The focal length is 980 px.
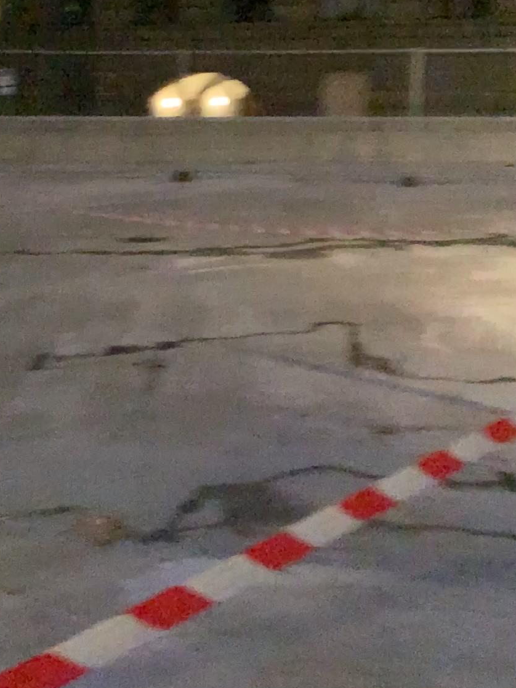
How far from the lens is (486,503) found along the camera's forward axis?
12.3ft

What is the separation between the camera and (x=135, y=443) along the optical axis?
4.41 metres

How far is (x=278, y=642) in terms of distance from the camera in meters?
2.87

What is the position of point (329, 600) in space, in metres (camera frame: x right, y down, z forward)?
(0.22, 0.80, 3.09)

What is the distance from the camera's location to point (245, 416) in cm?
475

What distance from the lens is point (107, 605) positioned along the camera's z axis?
3069mm

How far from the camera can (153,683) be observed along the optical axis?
8.88ft

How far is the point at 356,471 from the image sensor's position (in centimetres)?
418

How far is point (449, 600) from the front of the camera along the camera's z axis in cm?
310

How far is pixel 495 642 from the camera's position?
2.88 m
